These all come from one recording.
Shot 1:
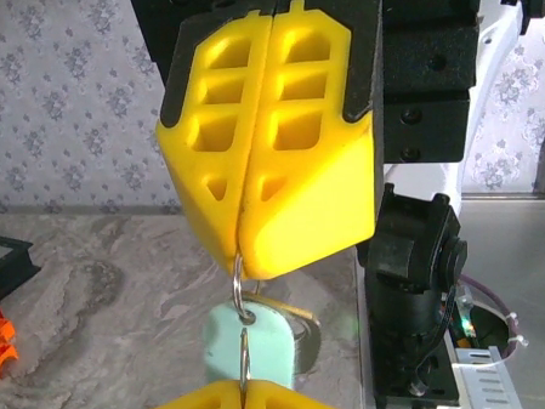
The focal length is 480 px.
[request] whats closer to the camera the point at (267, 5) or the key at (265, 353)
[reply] key at (265, 353)
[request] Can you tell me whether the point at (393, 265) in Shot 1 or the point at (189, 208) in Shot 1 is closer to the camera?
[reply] point at (189, 208) in Shot 1
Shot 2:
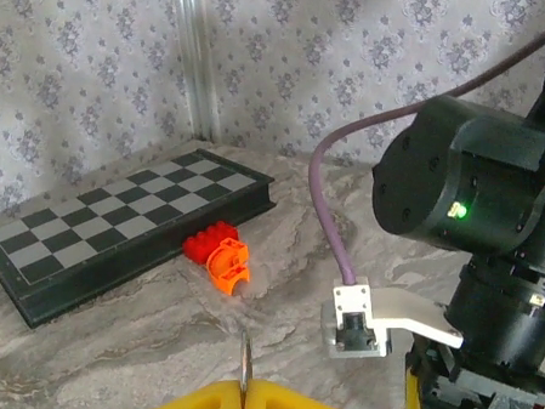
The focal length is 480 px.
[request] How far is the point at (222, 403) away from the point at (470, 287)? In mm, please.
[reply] 217
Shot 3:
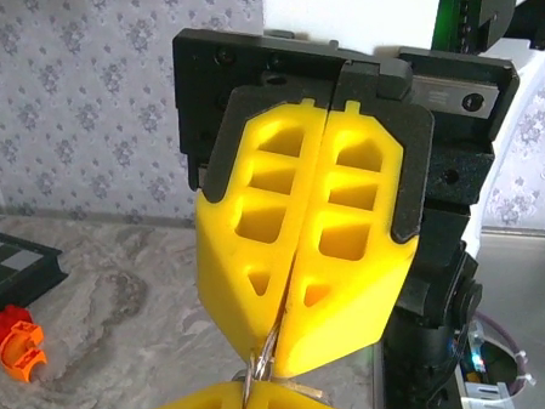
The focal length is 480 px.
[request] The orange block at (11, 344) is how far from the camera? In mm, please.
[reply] 504
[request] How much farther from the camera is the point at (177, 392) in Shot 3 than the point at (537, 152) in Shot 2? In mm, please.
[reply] 242
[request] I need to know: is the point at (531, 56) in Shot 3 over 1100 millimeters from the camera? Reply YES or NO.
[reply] NO.
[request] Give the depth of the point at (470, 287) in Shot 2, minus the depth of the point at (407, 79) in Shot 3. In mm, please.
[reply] 131
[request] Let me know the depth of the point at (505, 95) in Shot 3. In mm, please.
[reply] 144
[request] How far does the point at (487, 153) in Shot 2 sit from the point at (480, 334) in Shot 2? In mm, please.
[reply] 97
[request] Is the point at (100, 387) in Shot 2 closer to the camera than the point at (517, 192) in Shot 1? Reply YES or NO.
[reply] YES.
